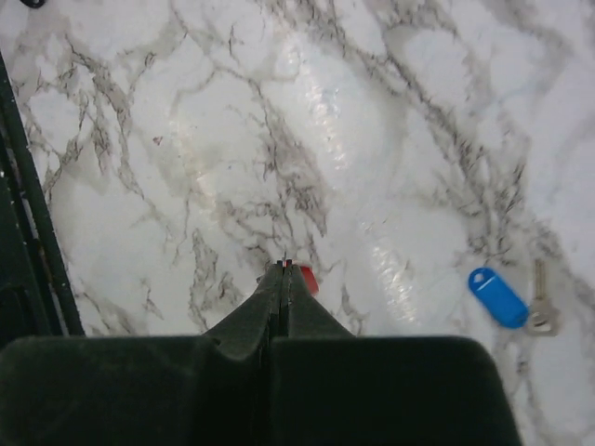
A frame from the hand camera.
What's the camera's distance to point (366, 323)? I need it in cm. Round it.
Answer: 27 cm
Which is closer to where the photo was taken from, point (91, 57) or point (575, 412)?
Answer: point (575, 412)
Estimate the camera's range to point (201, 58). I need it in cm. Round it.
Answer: 29 cm
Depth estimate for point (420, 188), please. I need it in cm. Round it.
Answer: 27 cm
